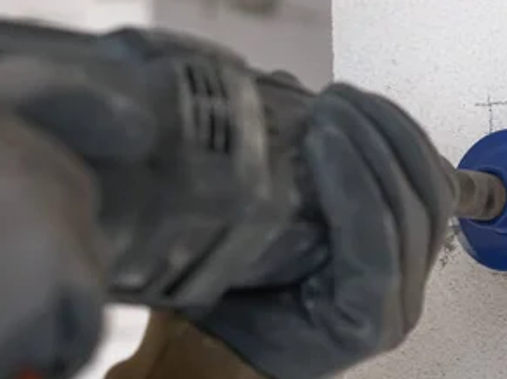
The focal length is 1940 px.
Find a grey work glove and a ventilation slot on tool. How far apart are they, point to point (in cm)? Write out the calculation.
Grey work glove: at (356, 246), depth ≈ 91.0 cm
Ventilation slot on tool: at (209, 108), depth ≈ 85.0 cm
Offset across the image ≈ 9.0 cm
Depth offset = 91.0 - 85.0 = 6.0 cm
Distance = √(offset across the image² + depth offset²) = √(9.0² + 6.0²) = 10.8 cm
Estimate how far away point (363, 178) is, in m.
0.911
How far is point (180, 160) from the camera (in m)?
0.834
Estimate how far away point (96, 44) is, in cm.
85.4
